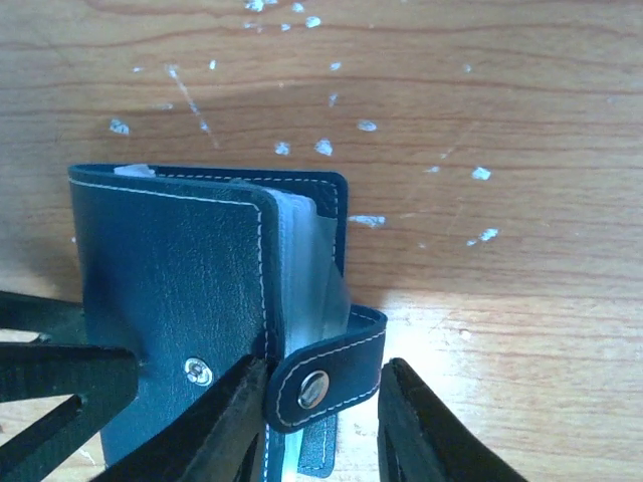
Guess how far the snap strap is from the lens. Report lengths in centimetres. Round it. about 9 cm
